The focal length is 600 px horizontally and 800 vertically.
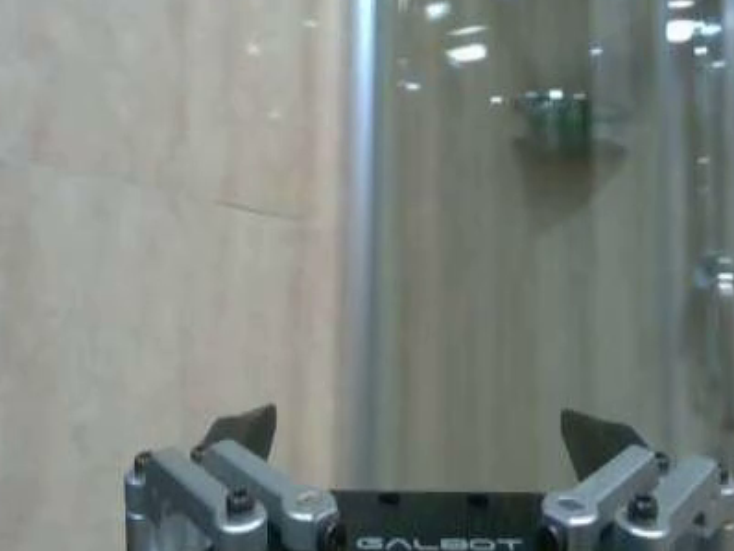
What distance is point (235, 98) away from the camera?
0.65 metres

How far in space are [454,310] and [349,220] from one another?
0.530 ft

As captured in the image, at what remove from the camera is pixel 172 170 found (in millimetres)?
588

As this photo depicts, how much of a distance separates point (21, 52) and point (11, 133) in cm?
5.1

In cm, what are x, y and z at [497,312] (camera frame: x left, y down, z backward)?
(-16.4, 3.4, -75.2)

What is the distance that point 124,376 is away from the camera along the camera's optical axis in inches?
21.43

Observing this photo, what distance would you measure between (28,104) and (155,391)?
21.5cm

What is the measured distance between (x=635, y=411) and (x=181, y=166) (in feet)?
1.71

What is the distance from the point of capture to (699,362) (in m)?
0.61

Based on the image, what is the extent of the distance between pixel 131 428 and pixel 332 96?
15.56 inches

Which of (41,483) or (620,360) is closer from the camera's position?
(41,483)

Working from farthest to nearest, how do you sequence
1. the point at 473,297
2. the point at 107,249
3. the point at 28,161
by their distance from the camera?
the point at 473,297 → the point at 107,249 → the point at 28,161

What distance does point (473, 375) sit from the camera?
750mm

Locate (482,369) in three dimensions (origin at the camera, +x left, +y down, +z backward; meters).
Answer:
(-0.145, 0.087, -0.751)

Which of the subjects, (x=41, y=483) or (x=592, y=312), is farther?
(x=592, y=312)

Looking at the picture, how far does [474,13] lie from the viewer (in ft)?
2.65

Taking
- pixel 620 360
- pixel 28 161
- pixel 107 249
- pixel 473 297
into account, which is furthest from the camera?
pixel 473 297

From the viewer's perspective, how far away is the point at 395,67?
2.648ft

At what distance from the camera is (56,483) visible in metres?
0.50

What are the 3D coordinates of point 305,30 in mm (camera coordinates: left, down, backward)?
(76, -230, -741)

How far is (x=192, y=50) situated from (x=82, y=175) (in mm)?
157

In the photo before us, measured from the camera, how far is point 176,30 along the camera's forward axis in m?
0.60
